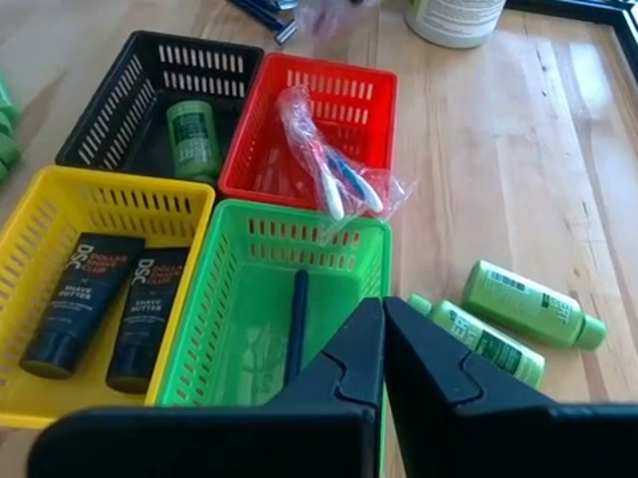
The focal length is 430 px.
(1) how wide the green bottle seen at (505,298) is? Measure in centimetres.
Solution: 3.5
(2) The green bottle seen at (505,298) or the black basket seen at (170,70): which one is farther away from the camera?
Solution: black basket
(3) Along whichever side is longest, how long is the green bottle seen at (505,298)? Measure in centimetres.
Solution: 9.9
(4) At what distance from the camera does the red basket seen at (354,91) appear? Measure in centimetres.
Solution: 37.8
